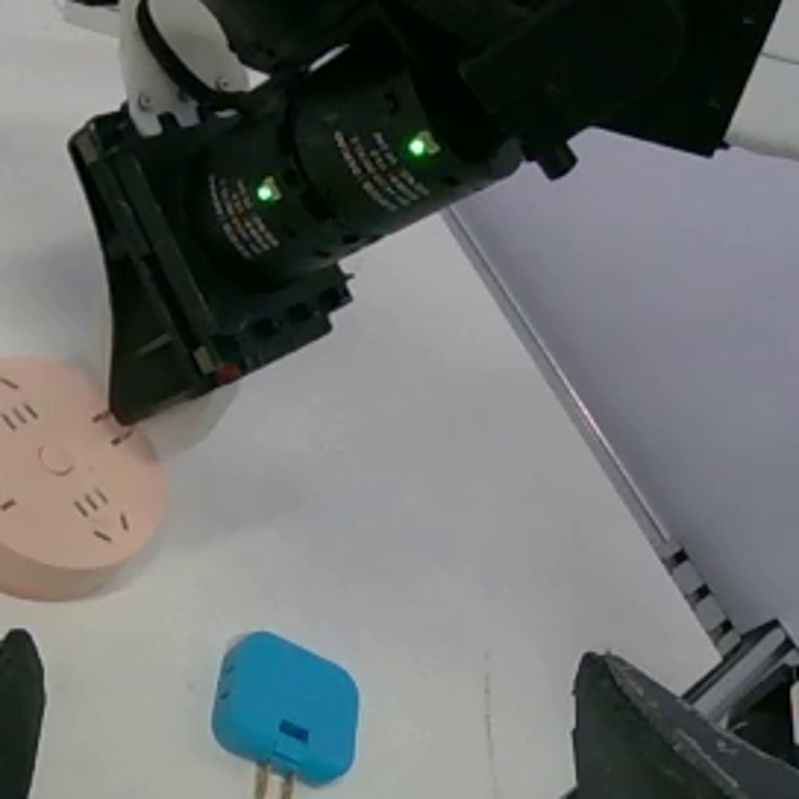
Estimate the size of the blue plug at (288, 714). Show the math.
Real size ~ 7.2 cm
Edges: (238, 641), (333, 779)
Size in the image = sqrt((333 - 238)**2 + (779 - 641)**2) = 168 px
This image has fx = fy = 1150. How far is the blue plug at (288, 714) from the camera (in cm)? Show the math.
Distance = focal length * real size / size in the image = 1150 * 7.2 / 168 = 49.3 cm
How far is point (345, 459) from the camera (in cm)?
62.7
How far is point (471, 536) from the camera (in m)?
0.665
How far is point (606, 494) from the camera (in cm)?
77.8
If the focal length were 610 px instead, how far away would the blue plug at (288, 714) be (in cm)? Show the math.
Distance = focal length * real size / size in the image = 610 * 7.2 / 168 = 26.1 cm
